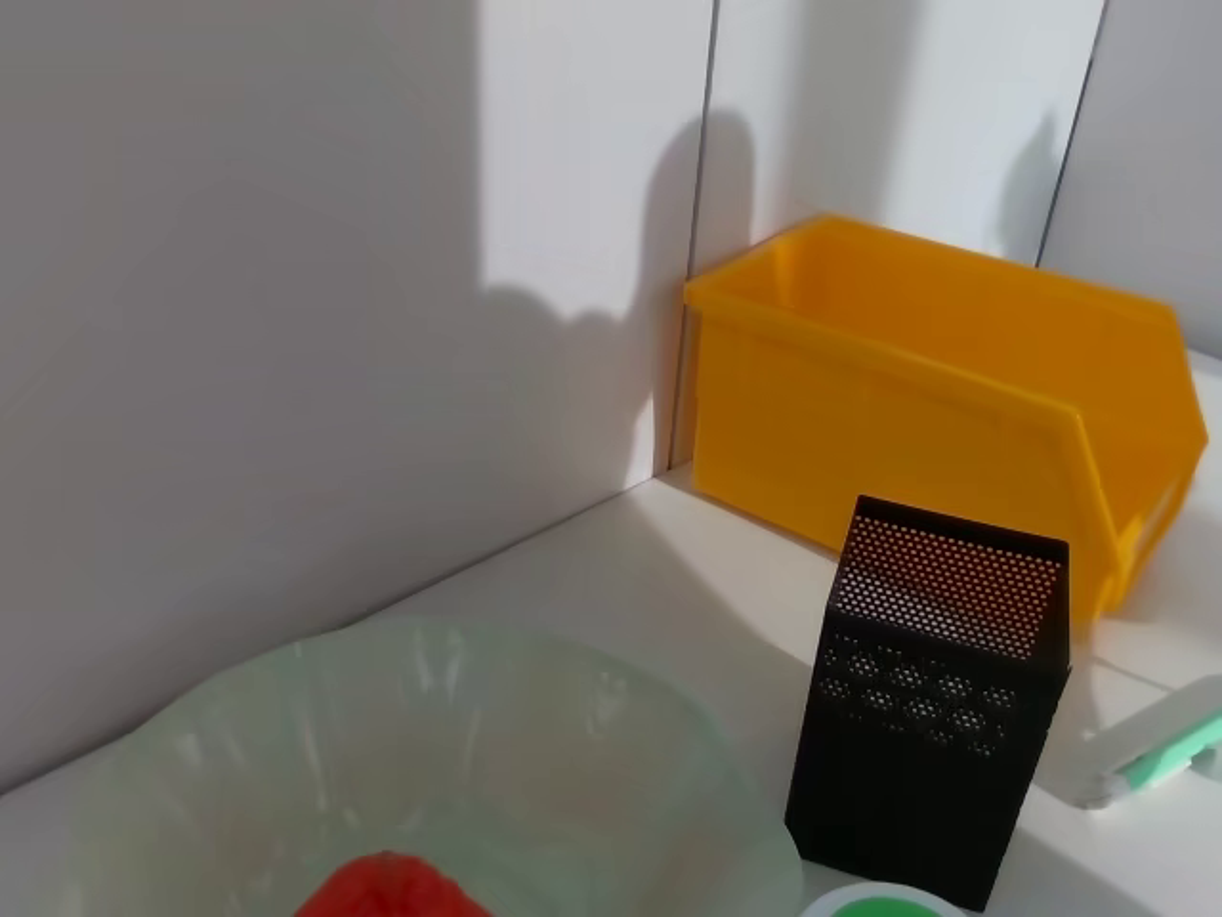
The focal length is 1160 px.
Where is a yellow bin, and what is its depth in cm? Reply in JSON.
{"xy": [884, 363], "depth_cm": 48.9}
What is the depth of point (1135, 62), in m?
0.784
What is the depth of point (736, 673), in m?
0.491
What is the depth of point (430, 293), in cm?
44.9
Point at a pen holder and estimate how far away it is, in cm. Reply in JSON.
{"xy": [940, 677], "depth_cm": 35.6}
